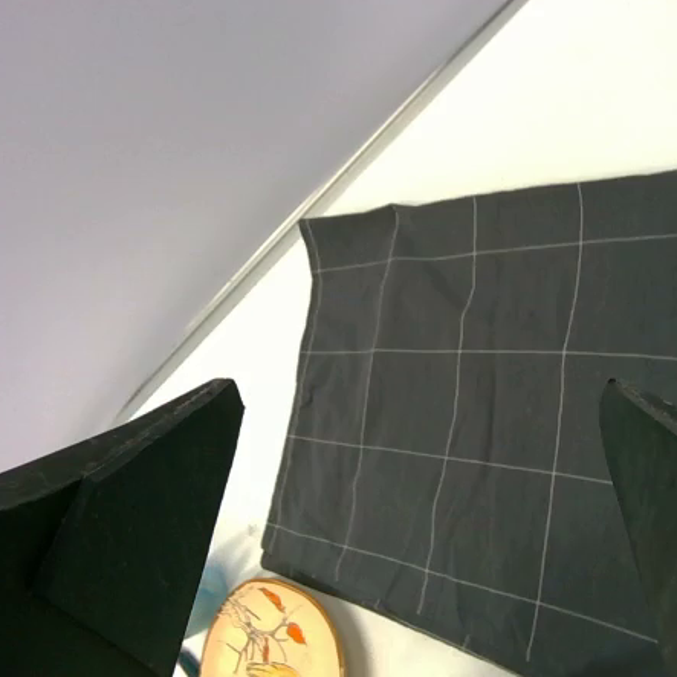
Measured only along the gripper's pointing direction, how far away from the fingertips is the dark grey checked cloth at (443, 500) in inches?
4.6
need to line the fingers up with the dark grey checked cloth, which way, left or right?
right
